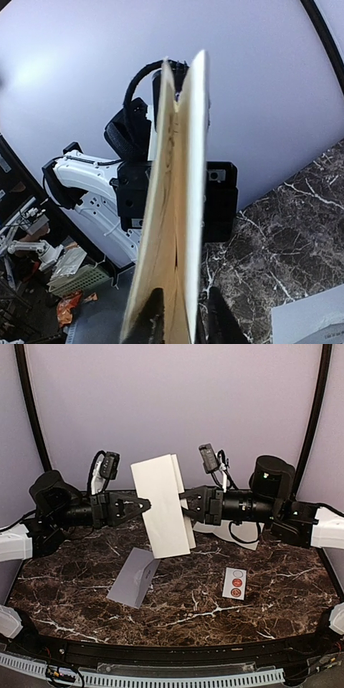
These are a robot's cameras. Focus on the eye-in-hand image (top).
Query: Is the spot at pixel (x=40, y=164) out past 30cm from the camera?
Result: yes
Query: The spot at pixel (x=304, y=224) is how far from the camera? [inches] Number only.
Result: 20.2
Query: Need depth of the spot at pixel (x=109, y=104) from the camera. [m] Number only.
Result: 0.631
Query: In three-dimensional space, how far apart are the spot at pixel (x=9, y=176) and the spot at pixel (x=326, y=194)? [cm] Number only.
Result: 100.2
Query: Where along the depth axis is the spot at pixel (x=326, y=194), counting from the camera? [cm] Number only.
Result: 53.5
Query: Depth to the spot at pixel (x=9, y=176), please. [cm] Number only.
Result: 75.2
